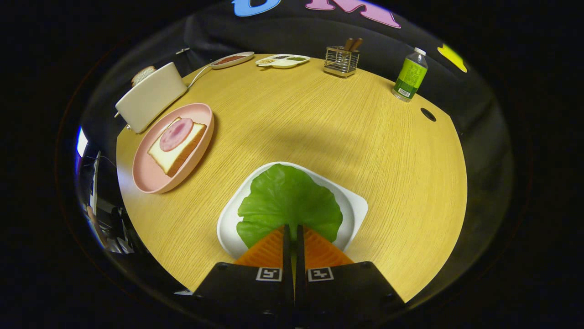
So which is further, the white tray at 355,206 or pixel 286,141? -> I think pixel 286,141.
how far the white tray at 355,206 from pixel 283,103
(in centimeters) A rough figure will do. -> It comes to 24 centimeters.
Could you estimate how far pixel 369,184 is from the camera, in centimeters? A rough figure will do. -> I'd say 18 centimeters.
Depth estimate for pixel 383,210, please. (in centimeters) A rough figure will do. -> About 16 centimeters from the camera.
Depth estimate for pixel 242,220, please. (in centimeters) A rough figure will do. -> Around 15 centimeters.
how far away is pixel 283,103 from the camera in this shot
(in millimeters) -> Roughly 259 millimeters.
